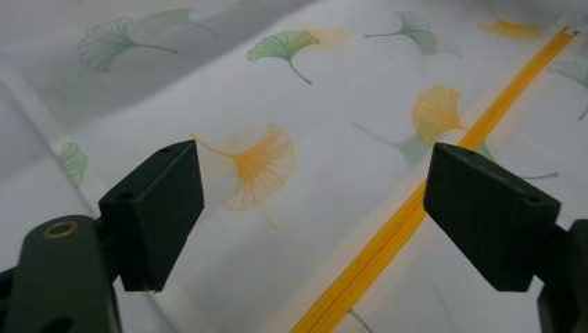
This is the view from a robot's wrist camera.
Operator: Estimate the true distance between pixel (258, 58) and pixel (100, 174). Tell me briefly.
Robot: Around 12.6 cm, point to point.
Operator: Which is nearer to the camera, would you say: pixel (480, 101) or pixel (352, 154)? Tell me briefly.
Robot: Should be pixel (352, 154).
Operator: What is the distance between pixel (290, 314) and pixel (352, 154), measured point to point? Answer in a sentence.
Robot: They're about 9.2 cm apart.
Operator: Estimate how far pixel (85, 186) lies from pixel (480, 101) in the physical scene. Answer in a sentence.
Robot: I'd say 24.8 cm.
